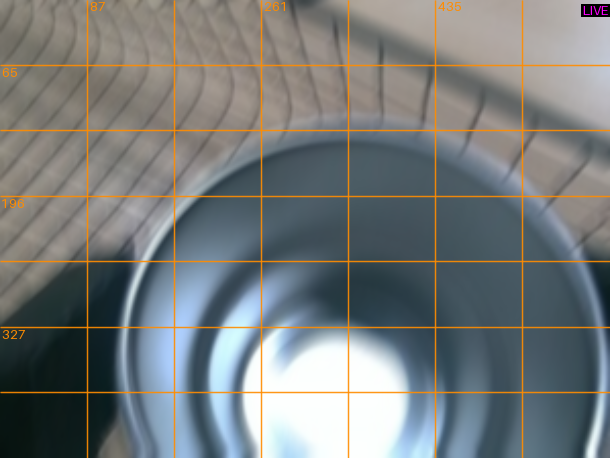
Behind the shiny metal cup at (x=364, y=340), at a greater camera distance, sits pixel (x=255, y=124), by 10.0 centimeters.
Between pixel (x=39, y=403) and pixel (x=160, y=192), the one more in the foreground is pixel (x=39, y=403).
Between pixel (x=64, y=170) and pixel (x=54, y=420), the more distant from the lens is pixel (x=64, y=170).
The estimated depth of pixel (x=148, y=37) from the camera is 23.1 centimeters.
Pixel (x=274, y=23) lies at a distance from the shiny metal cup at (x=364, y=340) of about 16.7 centimeters.
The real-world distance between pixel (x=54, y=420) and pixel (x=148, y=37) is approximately 20.1 centimeters.
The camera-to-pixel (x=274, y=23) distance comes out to 22.9 centimeters.
